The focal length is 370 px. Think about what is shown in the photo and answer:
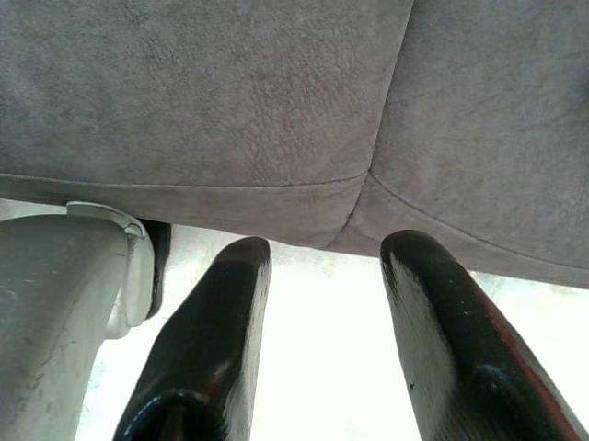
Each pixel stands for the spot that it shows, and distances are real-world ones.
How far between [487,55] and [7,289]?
0.27 metres

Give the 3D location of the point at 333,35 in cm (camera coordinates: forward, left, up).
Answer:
(19.5, -2.1, 9.3)

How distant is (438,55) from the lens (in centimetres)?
21.5

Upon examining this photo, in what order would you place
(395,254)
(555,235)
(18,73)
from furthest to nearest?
(555,235), (18,73), (395,254)

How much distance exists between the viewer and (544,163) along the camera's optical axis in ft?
0.80

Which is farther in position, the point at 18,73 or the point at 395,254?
the point at 18,73

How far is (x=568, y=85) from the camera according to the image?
22.5cm

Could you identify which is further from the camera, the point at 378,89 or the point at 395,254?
the point at 378,89

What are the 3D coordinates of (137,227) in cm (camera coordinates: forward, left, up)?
(29.6, 12.5, -1.2)

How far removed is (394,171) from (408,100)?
0.148 ft

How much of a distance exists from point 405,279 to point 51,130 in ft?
0.64

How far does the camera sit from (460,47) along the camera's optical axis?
0.704ft

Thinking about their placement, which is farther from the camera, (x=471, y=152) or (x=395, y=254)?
(x=471, y=152)

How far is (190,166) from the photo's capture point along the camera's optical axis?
21.9cm

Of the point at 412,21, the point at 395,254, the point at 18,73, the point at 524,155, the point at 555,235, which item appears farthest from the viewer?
the point at 555,235

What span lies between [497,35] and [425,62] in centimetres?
4.4

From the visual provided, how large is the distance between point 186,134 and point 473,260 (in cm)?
25.3

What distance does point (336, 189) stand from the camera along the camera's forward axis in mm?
251

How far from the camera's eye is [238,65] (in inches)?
7.34

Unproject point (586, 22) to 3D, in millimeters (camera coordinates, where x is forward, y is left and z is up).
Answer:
(215, -170, 110)

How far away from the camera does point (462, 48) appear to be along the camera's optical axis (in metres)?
0.21

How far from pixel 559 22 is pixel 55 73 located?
0.27 m

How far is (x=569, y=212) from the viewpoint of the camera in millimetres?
268
